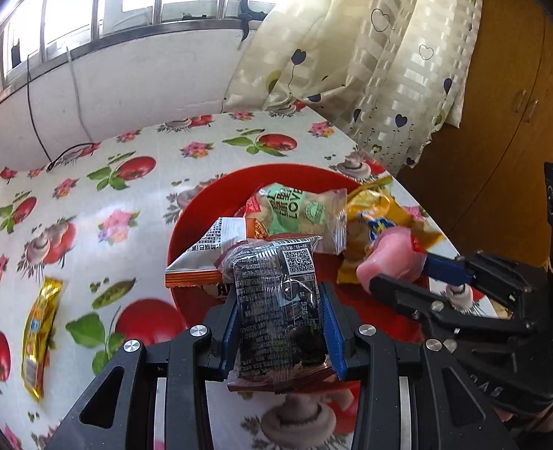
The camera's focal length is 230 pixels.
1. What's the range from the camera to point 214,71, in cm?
41.7 centimeters from the camera.
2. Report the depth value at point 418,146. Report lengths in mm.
Its depth is about 706 millimeters.
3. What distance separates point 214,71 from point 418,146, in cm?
I'd say 73.6 centimeters.
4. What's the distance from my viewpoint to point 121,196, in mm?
Depth: 252 millimeters.
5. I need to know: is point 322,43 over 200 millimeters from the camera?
Yes.
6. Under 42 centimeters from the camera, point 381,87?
No.
